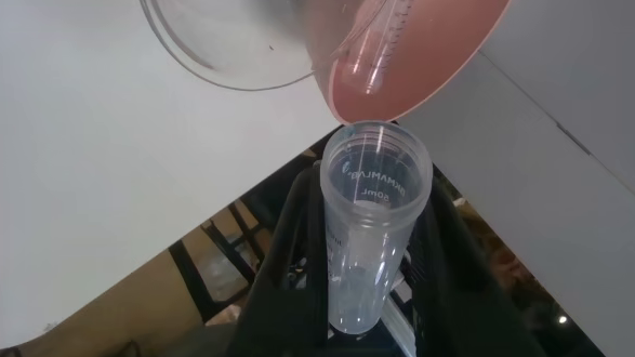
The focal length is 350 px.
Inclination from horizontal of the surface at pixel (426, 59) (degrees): 73
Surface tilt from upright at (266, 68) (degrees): 90
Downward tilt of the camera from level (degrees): 22
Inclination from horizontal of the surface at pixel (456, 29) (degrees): 72
